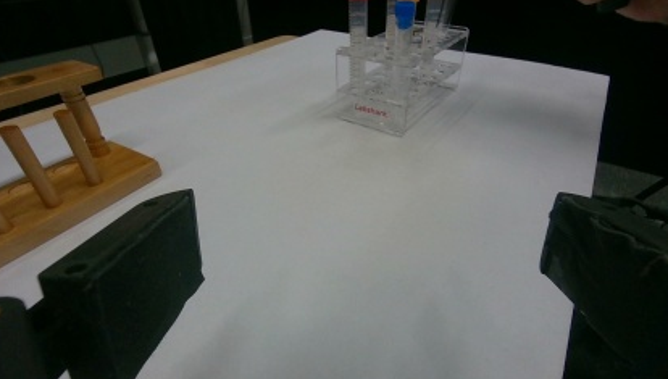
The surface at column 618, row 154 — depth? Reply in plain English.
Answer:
I'd estimate 1.178 metres.
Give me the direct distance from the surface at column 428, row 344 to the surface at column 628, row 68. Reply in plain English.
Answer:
About 1.261 metres, straight-line.
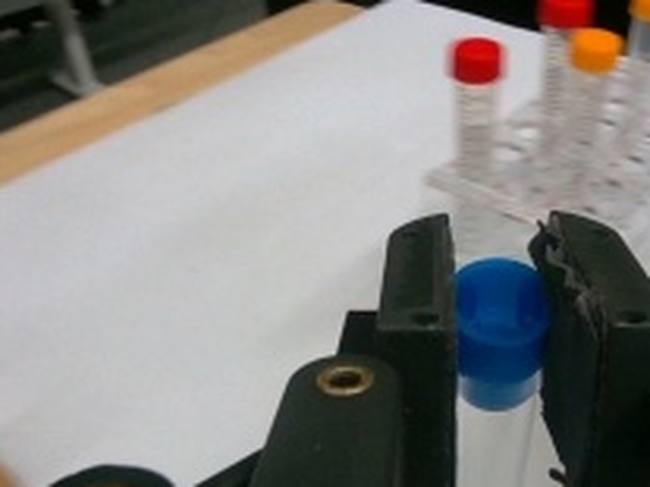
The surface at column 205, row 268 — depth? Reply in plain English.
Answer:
I'd estimate 0.362 metres.
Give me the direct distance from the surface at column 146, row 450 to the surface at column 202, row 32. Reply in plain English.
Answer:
About 2.030 metres, straight-line.
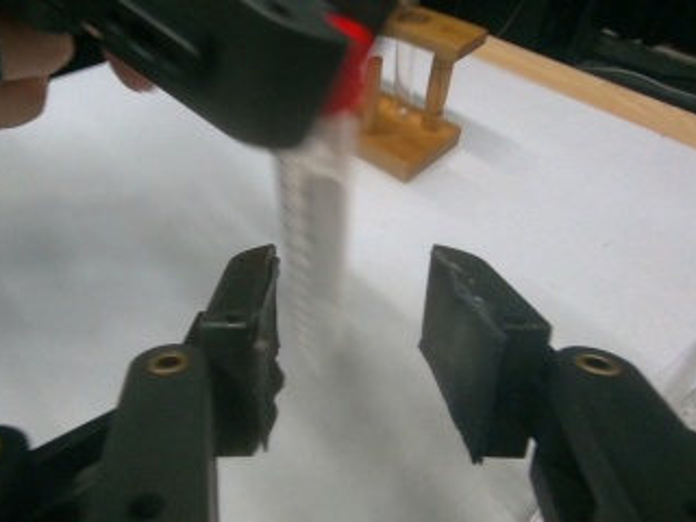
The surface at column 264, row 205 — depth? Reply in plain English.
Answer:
I'd estimate 0.308 metres.
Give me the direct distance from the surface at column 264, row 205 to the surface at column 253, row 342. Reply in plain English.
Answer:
About 0.240 metres, straight-line.
